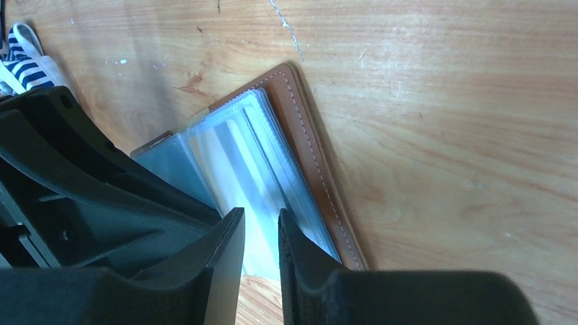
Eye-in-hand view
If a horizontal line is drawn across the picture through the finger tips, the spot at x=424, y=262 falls below it.
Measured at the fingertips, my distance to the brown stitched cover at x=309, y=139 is 0.043 m.
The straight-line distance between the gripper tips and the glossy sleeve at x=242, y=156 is 0.030 m.
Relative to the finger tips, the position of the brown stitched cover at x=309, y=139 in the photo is higher.
